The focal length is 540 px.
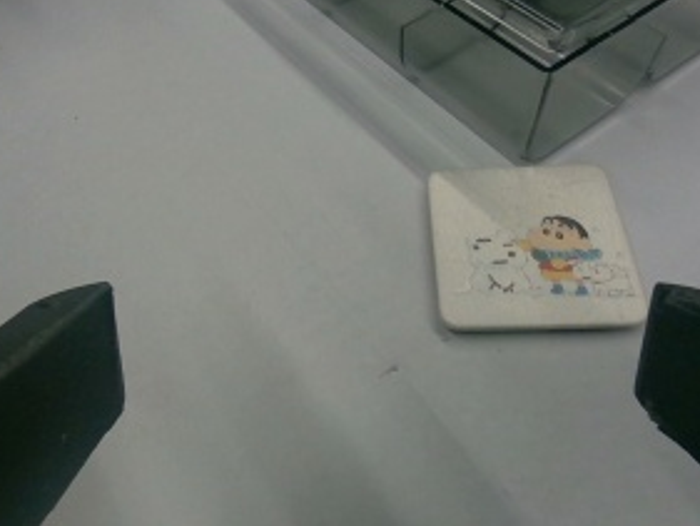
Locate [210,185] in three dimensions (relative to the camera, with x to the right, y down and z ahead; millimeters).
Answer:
(-50, -28, 194)

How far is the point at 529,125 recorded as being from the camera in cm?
16.8

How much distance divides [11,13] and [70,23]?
3.7 centimetres

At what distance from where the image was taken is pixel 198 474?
142mm

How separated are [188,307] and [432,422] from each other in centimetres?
8.2

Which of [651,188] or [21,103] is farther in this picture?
[21,103]

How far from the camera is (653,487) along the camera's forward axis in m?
0.14

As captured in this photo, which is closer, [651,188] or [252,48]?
[651,188]

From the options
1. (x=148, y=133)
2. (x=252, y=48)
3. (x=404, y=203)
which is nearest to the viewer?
(x=404, y=203)

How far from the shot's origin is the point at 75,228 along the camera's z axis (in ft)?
0.62

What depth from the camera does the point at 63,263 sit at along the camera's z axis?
18.0 cm

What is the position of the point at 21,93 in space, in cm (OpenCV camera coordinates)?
(-14.2, -7.3, 22.7)

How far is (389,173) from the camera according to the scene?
0.628 ft

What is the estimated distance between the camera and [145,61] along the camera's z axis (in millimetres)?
232

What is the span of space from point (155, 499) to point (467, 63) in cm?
15.7

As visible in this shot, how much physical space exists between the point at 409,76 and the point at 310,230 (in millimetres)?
77

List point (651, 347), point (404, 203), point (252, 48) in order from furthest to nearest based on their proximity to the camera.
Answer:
point (252, 48) → point (404, 203) → point (651, 347)

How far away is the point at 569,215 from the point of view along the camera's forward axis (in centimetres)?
17.4

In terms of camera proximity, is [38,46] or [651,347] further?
[38,46]

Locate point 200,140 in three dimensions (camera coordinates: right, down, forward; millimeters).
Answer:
(-57, -47, 206)

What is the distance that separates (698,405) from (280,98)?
0.18 m

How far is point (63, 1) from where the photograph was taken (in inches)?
10.26

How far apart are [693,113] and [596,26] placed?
0.07 metres
